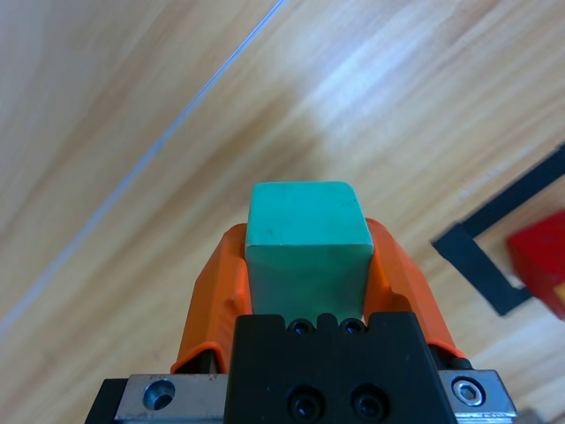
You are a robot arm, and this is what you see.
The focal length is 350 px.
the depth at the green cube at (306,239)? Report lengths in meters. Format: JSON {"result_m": 0.11}
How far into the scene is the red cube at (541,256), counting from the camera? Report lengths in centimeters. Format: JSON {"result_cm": 19}
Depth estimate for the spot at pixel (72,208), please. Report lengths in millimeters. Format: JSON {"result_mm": 181}
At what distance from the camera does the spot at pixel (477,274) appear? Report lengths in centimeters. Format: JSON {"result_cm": 23}
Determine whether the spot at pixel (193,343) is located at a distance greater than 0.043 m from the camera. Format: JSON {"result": true}
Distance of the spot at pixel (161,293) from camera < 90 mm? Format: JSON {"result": false}
